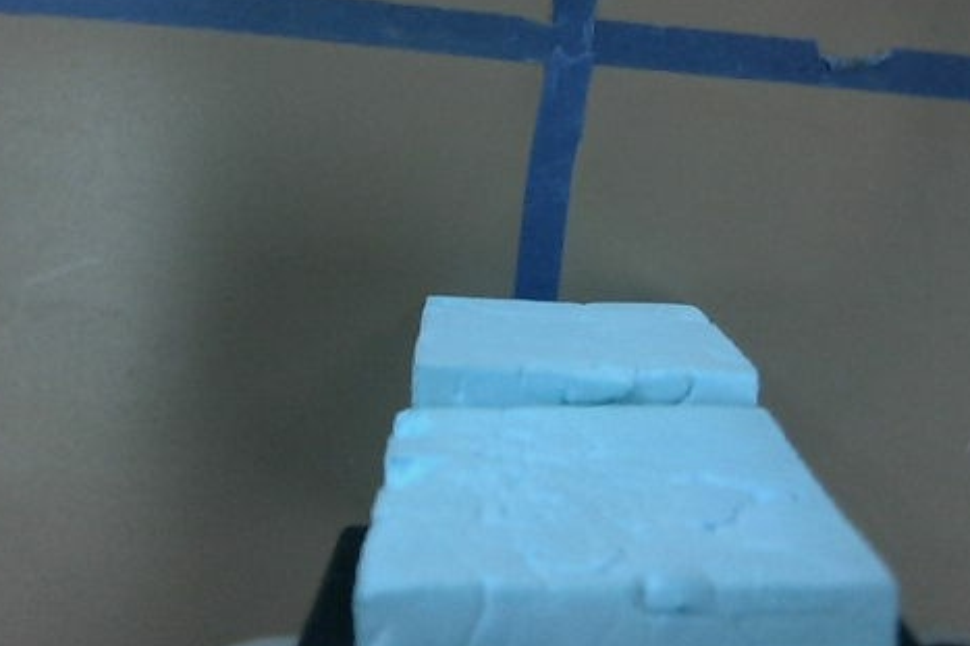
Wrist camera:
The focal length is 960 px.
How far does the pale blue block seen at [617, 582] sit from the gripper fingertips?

Approximately 51mm.

